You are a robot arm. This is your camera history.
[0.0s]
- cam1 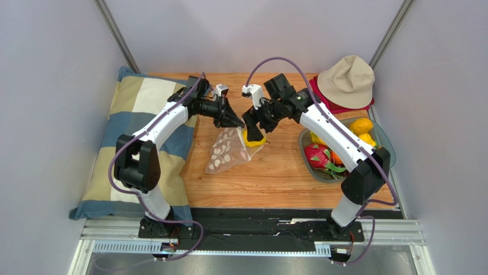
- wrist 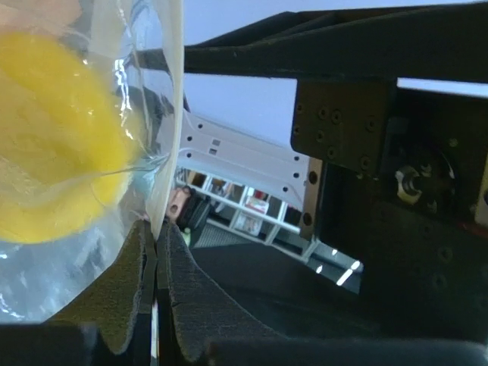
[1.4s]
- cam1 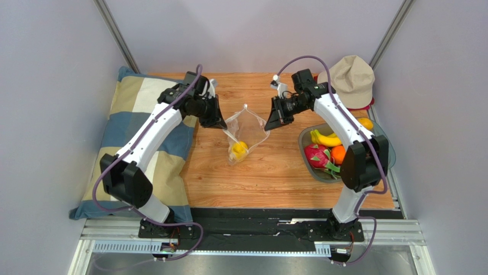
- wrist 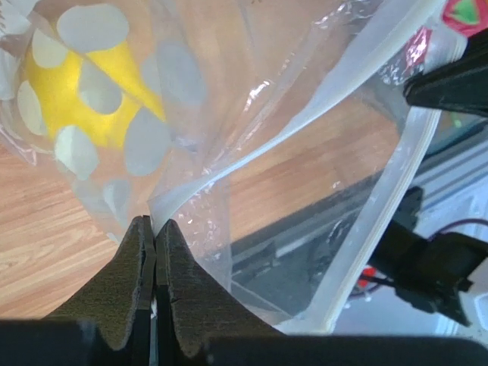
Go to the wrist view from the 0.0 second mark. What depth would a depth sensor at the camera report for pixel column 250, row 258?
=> 20.3 cm.
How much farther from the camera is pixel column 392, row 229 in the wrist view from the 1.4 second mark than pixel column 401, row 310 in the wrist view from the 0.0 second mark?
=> 43.1 cm.
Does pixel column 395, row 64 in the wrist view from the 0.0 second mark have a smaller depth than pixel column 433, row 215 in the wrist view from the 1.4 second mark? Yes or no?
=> Yes.
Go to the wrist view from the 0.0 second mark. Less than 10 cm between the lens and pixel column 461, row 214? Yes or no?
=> No.
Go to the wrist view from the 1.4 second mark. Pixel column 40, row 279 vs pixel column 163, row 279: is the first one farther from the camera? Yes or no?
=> Yes.
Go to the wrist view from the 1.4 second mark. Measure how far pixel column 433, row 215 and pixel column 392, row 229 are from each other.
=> 17.4 cm.
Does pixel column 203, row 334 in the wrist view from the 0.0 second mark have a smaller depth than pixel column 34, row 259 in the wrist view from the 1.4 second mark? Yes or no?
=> Yes.
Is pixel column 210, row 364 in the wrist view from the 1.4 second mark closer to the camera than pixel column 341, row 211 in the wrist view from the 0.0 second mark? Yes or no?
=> Yes.
